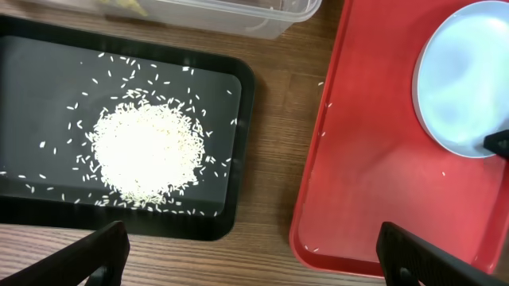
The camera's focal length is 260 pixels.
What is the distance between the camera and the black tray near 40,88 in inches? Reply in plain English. The distance between the lens and the black tray near 40,88 is 10.3 inches.
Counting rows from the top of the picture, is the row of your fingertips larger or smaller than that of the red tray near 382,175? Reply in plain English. The row number is larger for the fingertips.
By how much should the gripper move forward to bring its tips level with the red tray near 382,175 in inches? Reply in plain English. The axial distance from the jaws to the red tray near 382,175 is 8.1 inches.
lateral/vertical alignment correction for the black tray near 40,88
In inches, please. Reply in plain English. Lining the jaws up with the black tray near 40,88 requires a translation of 8.6 inches left and 0.3 inches up.
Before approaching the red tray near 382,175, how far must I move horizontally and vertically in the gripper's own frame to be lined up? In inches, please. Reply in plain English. To center the red tray near 382,175 on the tool axis, the gripper moves 6.4 inches right and 4.2 inches down.
